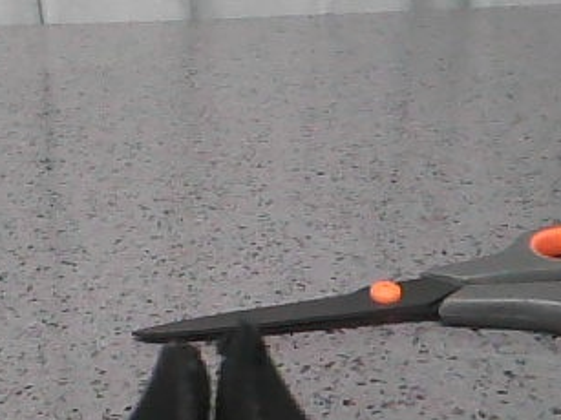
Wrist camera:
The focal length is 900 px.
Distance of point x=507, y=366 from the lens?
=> ~27.6 centimeters
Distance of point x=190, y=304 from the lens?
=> ~30.3 centimeters
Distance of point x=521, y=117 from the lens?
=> ~45.5 centimeters
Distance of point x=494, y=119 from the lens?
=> ~45.3 centimeters
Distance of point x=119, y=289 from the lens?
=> ~31.0 centimeters
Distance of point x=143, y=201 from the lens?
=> ~37.0 centimeters
